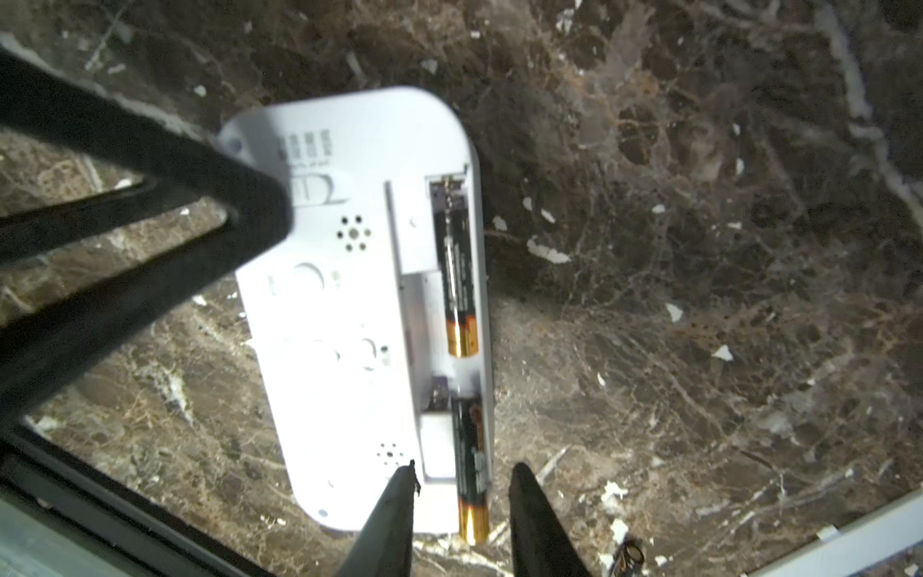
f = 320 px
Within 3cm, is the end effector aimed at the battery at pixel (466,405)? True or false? true
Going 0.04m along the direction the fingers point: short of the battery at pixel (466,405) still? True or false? false
